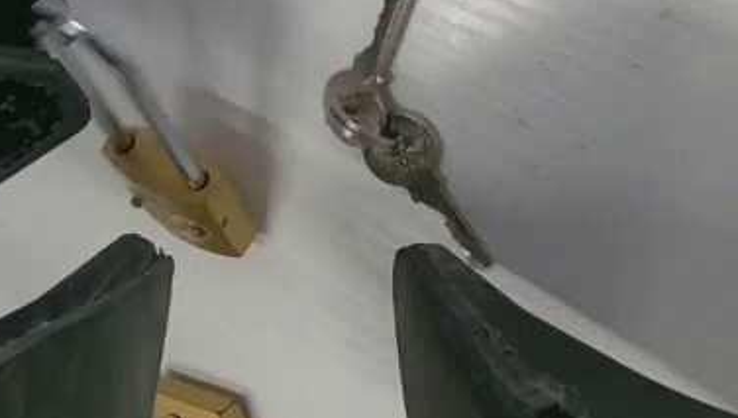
- depth from camera for point [554, 246]
Roughly is fine.
- Estimated at 15 cm.
- Tell me the distance between the camera and point [523, 179]. Roughly is fine.
- Its depth is about 15 cm.
- For this image, determine the depth of point [619, 218]. Roughly is fine.
- Somewhere near 15 cm.
- which of point [85, 289] and point [721, 169] does the camera see from farther away
- Point [721, 169] is further.
- the depth at point [678, 246]? Roughly is fine.
- Estimated at 14 cm.
- How far is it from point [85, 289] over to point [619, 218]? Roughly is fine.
- The distance is about 9 cm.
